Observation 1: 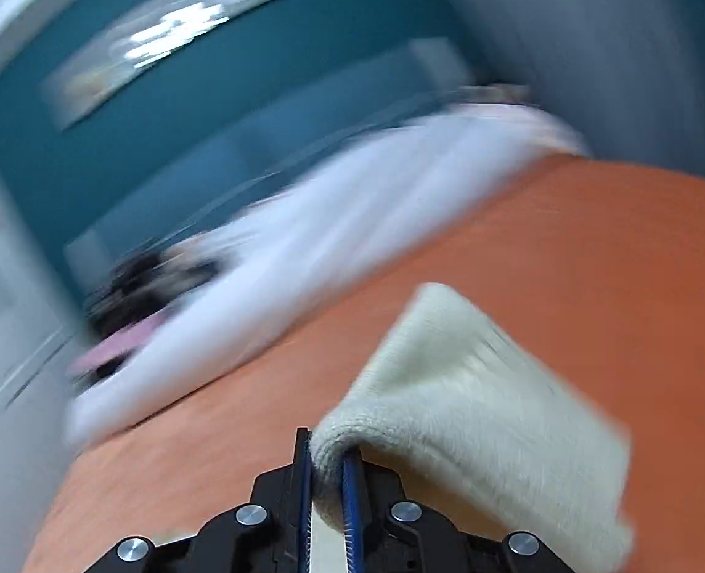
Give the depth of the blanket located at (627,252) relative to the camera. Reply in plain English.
Along the camera's viewing axis, the blanket located at (627,252) is 47.7 cm out.
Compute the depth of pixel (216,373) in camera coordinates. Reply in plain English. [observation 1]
The distance between the camera and pixel (216,373) comes out to 75.3 cm.
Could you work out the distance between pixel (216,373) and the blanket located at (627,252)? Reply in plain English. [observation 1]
The distance from pixel (216,373) to the blanket located at (627,252) is 80.1 cm.
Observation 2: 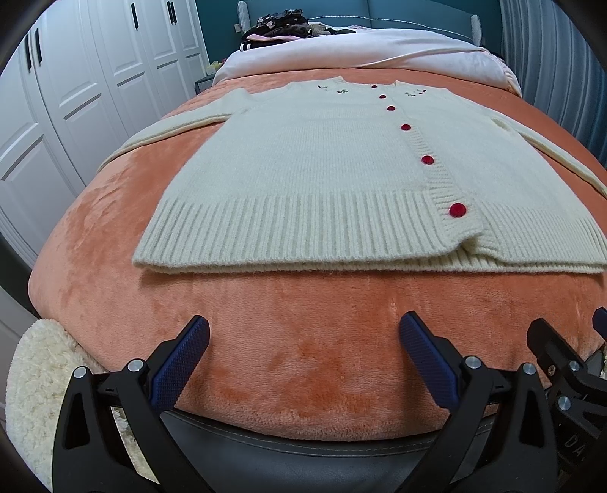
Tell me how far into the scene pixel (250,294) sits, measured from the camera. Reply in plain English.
Pixel (250,294) appears at a camera distance of 13.1 cm.
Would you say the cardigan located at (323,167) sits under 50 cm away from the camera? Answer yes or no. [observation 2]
Yes.
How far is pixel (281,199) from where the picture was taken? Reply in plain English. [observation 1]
Relative to the camera, pixel (281,199) sits at a depth of 110.7 cm.
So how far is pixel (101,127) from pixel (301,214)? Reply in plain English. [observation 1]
Measured in 3D, the distance from pixel (101,127) to pixel (301,214) is 123.1 cm.
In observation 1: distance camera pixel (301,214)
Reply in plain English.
The distance from the camera to pixel (301,214) is 90.3 cm.
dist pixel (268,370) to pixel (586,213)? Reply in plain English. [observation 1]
The distance separating pixel (268,370) and pixel (586,213) is roughly 68.4 cm.
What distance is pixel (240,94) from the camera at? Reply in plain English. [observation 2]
From the lens, pixel (240,94) is about 40.5 cm away.
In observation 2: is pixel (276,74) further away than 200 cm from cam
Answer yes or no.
No.
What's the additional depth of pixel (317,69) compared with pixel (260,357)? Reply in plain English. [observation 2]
Pixel (317,69) is farther from the camera than pixel (260,357) by 64.5 cm.
